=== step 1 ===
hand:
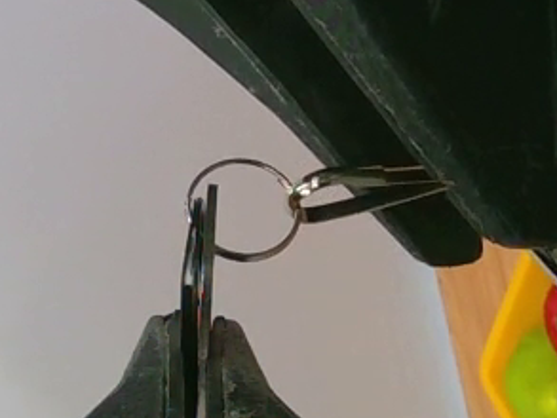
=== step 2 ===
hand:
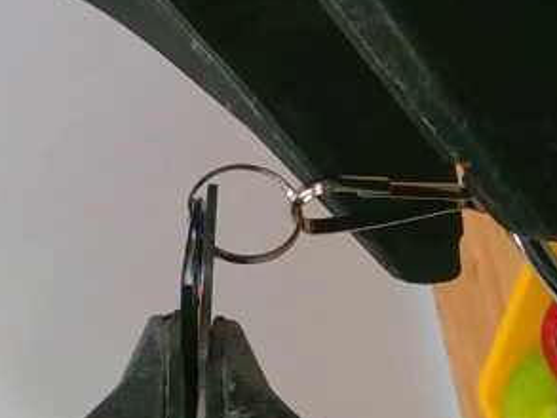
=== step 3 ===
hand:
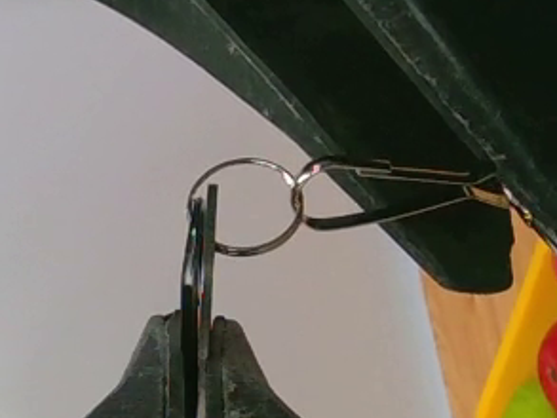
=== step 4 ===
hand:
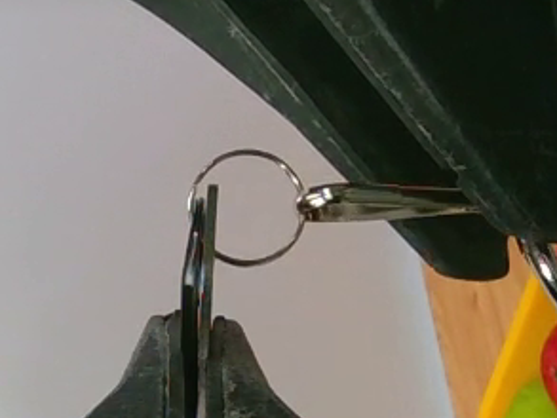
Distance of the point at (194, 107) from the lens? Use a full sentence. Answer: The photo places the point at (194, 107) at a depth of 89.3 cm.
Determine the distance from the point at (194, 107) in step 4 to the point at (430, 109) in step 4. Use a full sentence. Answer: From the point at (194, 107) in step 4 to the point at (430, 109) in step 4 it is 79.0 cm.
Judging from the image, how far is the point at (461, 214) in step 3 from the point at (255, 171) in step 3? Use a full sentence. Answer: The straight-line distance between the point at (461, 214) in step 3 and the point at (255, 171) in step 3 is 73.9 cm.
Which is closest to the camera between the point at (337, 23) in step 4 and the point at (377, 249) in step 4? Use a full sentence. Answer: In the depth comparison of the point at (337, 23) in step 4 and the point at (377, 249) in step 4, the closer one is the point at (337, 23) in step 4.
